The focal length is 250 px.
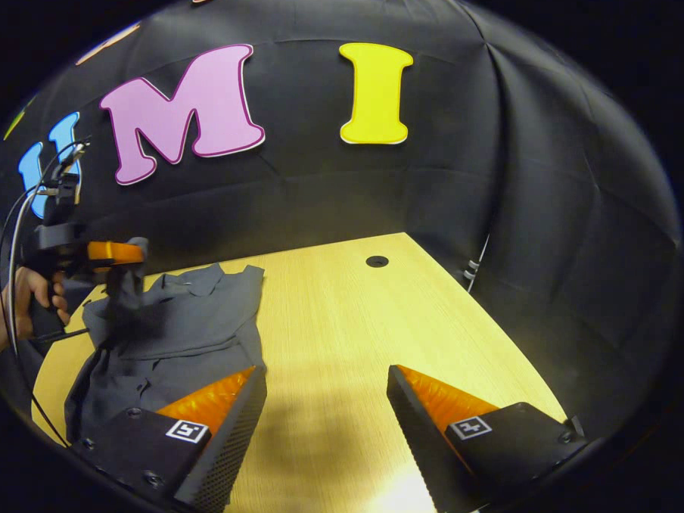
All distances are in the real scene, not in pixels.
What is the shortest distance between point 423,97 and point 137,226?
2.576ft

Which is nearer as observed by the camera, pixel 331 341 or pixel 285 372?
pixel 285 372

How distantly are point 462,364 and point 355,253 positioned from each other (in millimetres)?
395

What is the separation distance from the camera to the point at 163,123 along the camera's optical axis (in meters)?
0.32

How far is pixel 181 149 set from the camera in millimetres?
375

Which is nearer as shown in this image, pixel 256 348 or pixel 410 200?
pixel 256 348

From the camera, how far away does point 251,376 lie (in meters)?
0.12

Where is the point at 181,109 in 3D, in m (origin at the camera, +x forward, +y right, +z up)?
(0.314, -0.306, 0.342)

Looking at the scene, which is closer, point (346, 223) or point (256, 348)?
point (256, 348)

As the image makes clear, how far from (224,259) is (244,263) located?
0.07 m

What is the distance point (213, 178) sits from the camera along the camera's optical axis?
0.45m

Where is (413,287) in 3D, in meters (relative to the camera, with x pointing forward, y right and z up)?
(0.480, 0.148, -0.070)

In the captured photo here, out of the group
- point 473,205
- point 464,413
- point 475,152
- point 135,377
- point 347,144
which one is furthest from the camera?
point 473,205

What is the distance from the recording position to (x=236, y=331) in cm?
37.8

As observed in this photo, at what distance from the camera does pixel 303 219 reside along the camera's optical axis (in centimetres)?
59.8

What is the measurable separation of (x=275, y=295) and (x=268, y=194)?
10.18 inches

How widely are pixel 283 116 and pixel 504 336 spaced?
2.034 ft

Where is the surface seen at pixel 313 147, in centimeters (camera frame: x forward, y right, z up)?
(47.1, -5.6, 26.7)

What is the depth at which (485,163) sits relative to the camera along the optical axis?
1.919ft

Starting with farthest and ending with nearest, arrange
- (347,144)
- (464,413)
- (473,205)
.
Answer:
1. (473,205)
2. (347,144)
3. (464,413)

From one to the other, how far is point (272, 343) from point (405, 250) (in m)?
0.42

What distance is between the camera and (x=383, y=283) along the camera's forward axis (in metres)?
0.49

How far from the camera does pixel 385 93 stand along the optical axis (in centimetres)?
40.7
